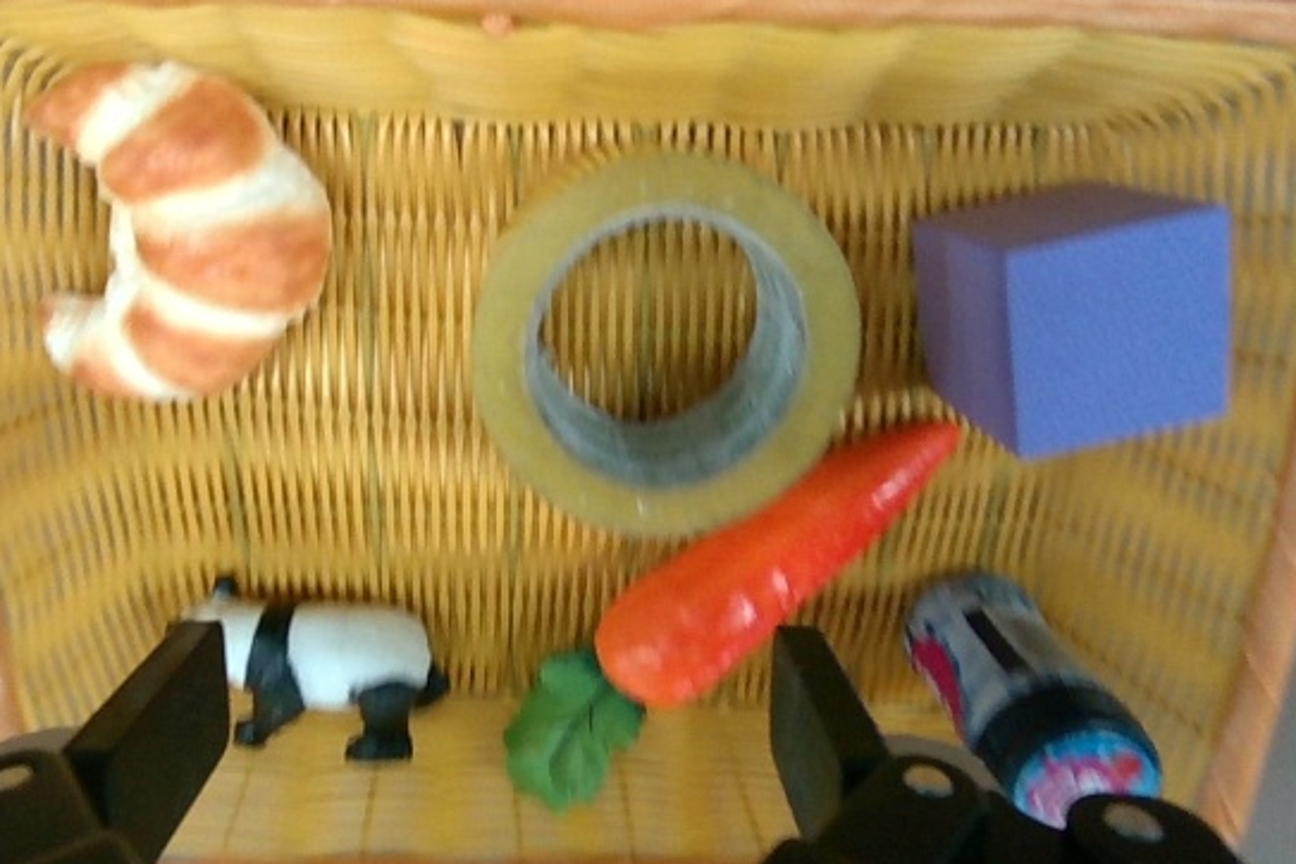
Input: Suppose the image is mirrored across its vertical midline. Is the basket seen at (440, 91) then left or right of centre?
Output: right
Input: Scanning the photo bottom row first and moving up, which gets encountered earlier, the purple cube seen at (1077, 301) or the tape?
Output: the tape
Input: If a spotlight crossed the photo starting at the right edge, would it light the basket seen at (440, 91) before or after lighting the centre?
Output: after
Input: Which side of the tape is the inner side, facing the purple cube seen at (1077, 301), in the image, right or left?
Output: right
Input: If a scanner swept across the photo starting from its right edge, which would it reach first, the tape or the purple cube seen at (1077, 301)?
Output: the purple cube
